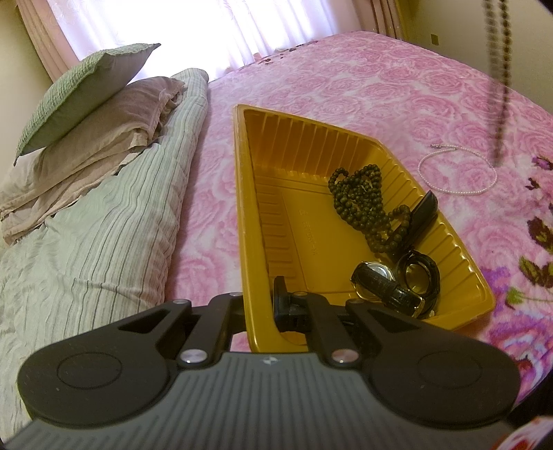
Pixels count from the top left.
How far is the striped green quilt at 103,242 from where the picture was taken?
0.281 m
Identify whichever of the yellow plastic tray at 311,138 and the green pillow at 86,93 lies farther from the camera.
the green pillow
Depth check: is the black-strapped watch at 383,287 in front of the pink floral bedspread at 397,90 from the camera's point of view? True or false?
true
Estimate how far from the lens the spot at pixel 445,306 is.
0.182 m
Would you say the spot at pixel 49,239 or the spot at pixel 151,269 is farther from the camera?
the spot at pixel 49,239
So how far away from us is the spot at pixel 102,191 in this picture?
0.430 m
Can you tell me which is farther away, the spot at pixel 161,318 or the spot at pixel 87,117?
the spot at pixel 87,117
